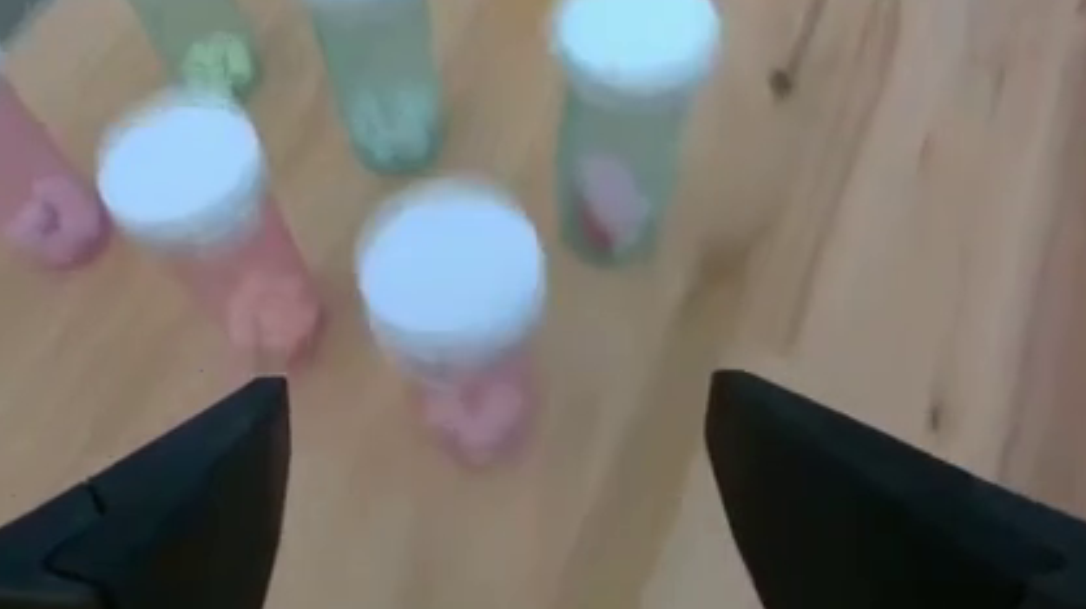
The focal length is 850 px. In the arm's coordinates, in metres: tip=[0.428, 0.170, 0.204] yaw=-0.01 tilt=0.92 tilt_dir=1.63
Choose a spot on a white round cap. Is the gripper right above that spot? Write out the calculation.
White round cap: at (449, 258)
Going straight down, the gripper lands at: (506, 534)
Error right in the image ~ -0.005 m
Error up in the image ~ 0.023 m
Image right, in the arm's axes = (cos(yaw), sin(yaw)) = (cos(-0.01), sin(-0.01)) = (1.000, -0.010)
Image up, in the arm's axes = (-sin(yaw), cos(yaw)) = (0.010, 1.000)
Move = error right * image right + error up * image up = -0.005 * (1.000, -0.010) + 0.023 * (0.010, 1.000) = (-0.005, 0.023) m
Target = tip + move = (0.428, 0.170) + (-0.005, 0.023) = (0.423, 0.193) m
Length of the move = sqrt((-0.005)**2 + 0.023**2) = 0.024 m
Lined up (within 0.02 m)? 0.024 >= 0.02, so no
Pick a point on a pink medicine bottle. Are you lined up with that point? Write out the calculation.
Pink medicine bottle: at (183, 165)
Going straight down, the gripper lands at: (506, 534)
Error right in the image ~ -0.046 m
Error up in the image ~ 0.042 m
Image right, in the arm's axes = (cos(yaw), sin(yaw)) = (cos(-0.01), sin(-0.01)) = (1.000, -0.010)
Image up, in the arm's axes = (-sin(yaw), cos(yaw)) = (0.010, 1.000)
Move = error right * image right + error up * image up = -0.046 * (1.000, -0.010) + 0.042 * (0.010, 1.000) = (-0.046, 0.042) m
Target = tip + move = (0.428, 0.170) + (-0.046, 0.042) = (0.382, 0.212) m
Length of the move = sqrt((-0.046)**2 + 0.042**2) = 0.062 m
Lined up (within 0.02 m)? 0.062 >= 0.02, so no
